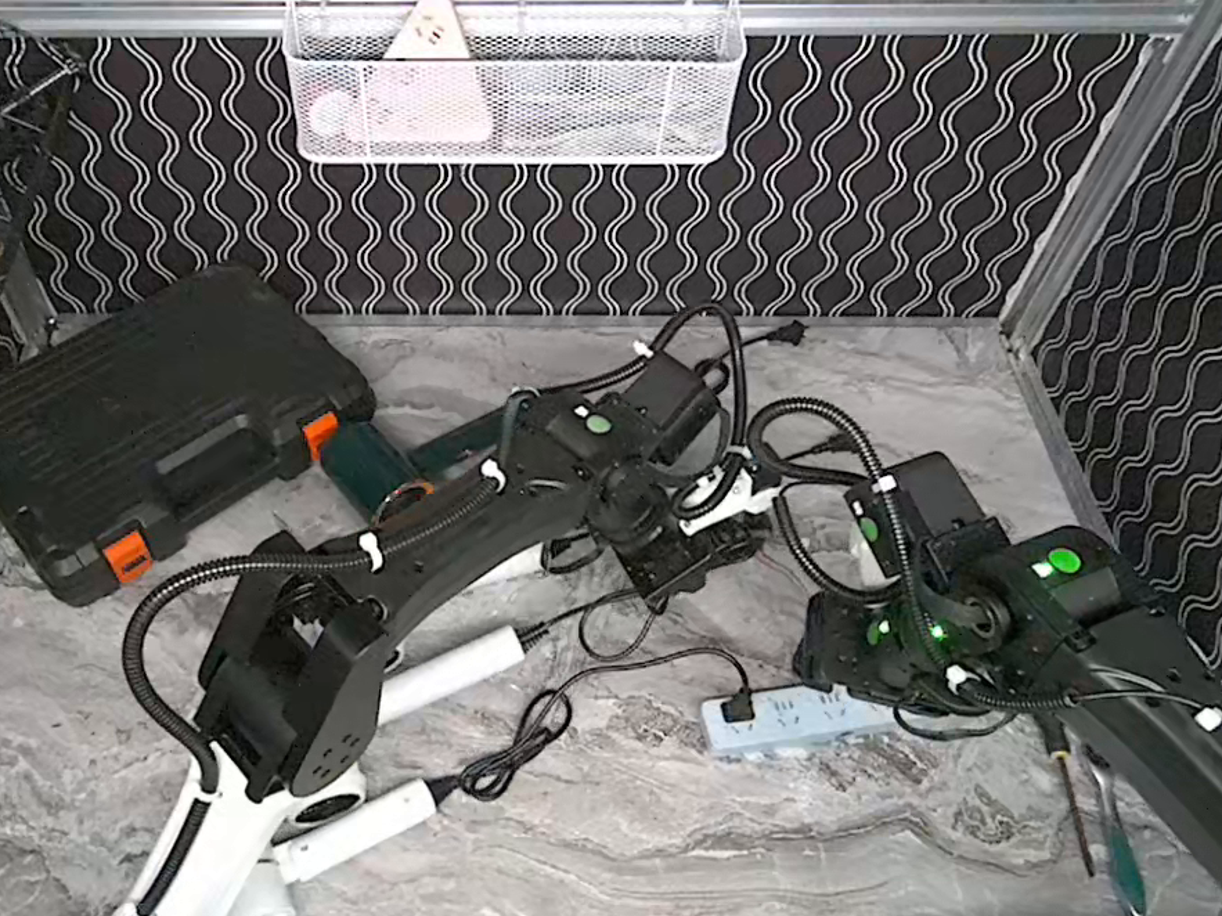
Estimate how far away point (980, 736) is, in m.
0.600
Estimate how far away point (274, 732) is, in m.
0.561
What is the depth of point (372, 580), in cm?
56.1
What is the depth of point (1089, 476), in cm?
114.3
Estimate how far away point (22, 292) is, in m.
1.213
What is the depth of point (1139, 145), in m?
1.040
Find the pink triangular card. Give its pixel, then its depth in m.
(428, 79), 0.933 m
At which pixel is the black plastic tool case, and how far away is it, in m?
(101, 446), 1.029 m
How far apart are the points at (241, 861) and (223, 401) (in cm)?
54.2
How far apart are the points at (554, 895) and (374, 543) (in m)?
0.432
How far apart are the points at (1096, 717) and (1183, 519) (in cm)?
60.8
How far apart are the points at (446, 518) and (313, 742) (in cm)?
14.3
